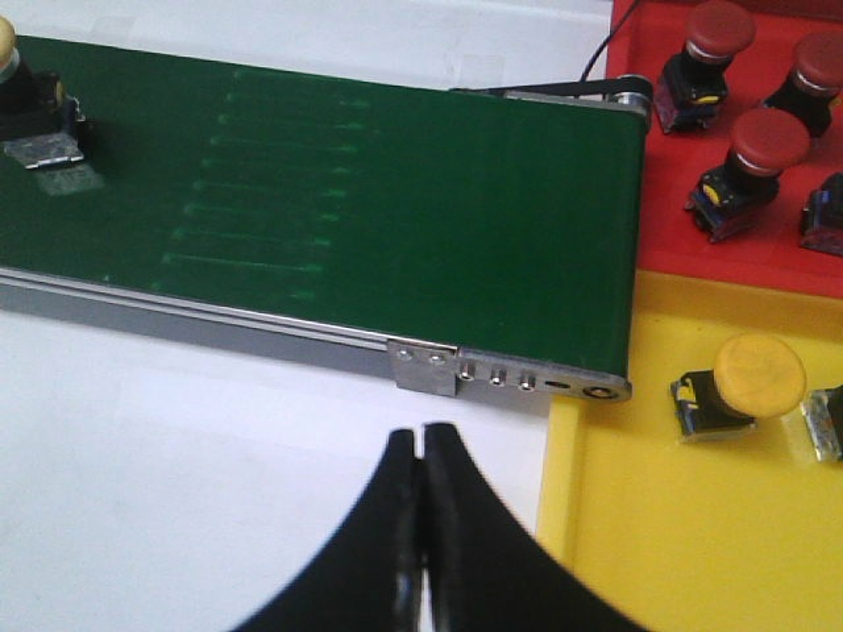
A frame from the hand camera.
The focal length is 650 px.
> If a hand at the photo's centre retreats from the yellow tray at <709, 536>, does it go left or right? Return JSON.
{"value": "left"}
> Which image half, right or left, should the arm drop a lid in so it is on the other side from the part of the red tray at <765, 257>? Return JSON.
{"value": "left"}
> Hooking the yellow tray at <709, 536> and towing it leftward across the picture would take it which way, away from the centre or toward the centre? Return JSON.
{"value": "toward the centre"}
